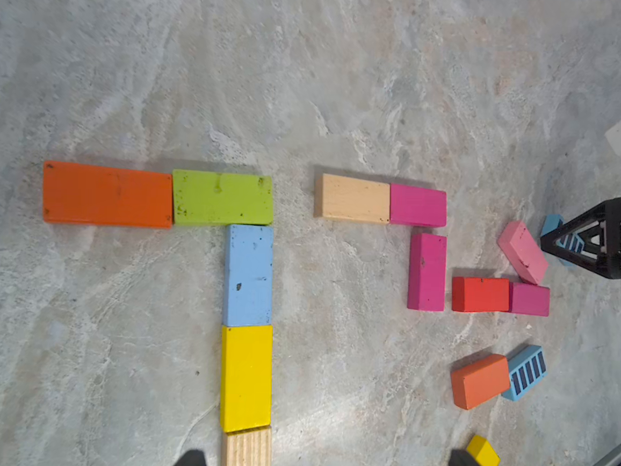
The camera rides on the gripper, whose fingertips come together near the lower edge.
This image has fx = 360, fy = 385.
Which way and how far, horizontally and vertically, to line the fingers up with the orange block seen at (98,195)? Roughly is fine.

Left: 0.12 metres, up: 0.03 metres.

How much farther forward along the approach axis is the red block seen at (477,294) than the fingertips? Roughly is fine.

0.21 metres.

how much distance between gripper fingers and the pink block seen at (427,265)
Roughly is fine.

0.22 metres.

